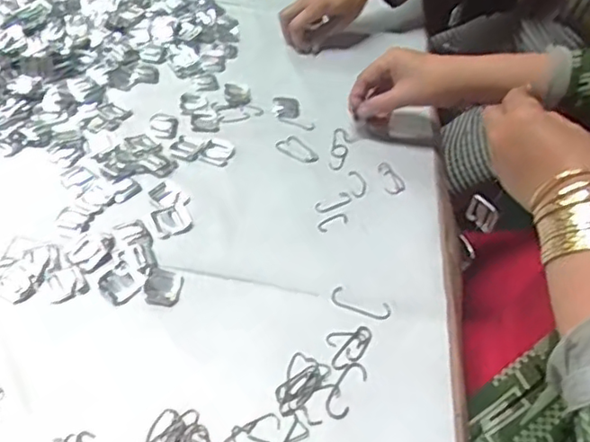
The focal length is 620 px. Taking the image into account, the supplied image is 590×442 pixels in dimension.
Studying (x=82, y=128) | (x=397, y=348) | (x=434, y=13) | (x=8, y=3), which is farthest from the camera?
(x=434, y=13)

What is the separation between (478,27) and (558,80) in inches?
19.46

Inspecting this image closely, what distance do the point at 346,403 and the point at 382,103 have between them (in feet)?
1.158

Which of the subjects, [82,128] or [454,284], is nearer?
[454,284]

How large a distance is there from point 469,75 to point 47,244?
0.442 meters

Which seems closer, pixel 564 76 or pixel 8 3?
pixel 564 76

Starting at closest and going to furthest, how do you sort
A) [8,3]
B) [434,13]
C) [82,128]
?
[82,128] < [8,3] < [434,13]

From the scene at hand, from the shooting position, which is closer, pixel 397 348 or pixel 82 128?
pixel 397 348

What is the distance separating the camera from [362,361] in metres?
0.499

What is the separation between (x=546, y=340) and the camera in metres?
0.518

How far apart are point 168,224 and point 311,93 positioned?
0.911 feet

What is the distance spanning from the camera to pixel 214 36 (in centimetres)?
82.5

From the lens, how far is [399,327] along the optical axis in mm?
526

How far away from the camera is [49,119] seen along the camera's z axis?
65.8 cm

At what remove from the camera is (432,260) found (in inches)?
22.92

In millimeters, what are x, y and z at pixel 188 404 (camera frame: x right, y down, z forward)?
(-79, 136, 453)

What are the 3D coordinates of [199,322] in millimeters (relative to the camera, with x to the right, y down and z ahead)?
(-79, 84, 507)

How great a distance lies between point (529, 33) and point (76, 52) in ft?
2.207

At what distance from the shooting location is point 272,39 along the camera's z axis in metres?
0.846

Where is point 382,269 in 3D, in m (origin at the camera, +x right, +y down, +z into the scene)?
(0.080, 0.045, 0.568)

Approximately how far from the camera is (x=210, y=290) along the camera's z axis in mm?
533

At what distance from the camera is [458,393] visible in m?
0.494

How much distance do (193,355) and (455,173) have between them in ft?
1.142
